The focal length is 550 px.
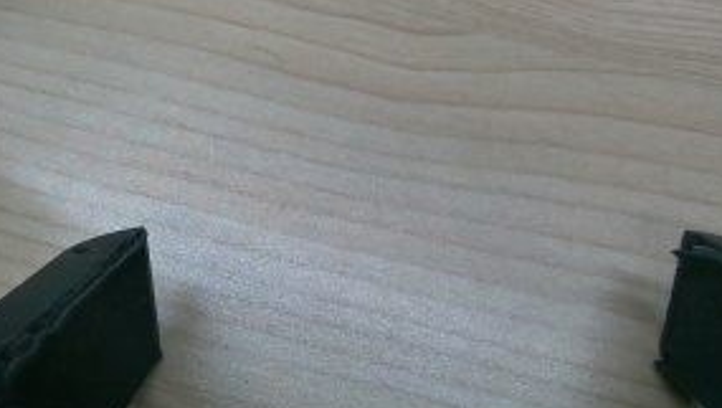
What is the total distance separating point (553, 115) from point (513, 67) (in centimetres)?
1.4

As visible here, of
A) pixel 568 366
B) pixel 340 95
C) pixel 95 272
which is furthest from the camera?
pixel 340 95

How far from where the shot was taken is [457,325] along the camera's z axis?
98 millimetres

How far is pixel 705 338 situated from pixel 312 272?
63 mm

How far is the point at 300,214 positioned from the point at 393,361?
33mm

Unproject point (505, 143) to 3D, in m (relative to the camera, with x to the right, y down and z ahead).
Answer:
(0.029, -0.012, 0.113)

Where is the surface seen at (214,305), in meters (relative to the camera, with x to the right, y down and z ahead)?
(-0.027, 0.018, 0.100)

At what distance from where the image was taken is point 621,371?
9.5 centimetres

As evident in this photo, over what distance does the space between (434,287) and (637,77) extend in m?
0.066

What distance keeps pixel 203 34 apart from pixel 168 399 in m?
0.078

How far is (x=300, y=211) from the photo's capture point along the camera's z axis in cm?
10.7

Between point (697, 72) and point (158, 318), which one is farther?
point (697, 72)

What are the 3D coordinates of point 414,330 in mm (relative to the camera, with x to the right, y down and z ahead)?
(9, 23, 98)

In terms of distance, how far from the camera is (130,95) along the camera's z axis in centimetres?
11.8

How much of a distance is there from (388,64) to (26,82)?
0.260ft

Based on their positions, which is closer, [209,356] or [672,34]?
[209,356]

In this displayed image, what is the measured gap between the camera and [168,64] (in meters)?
0.121

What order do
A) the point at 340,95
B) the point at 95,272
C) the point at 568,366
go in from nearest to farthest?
the point at 95,272
the point at 568,366
the point at 340,95

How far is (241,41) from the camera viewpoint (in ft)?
0.406

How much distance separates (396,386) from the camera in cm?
9.4

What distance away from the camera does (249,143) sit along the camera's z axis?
113 millimetres

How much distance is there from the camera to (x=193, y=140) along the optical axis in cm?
11.4

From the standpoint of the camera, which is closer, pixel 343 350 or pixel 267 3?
pixel 343 350
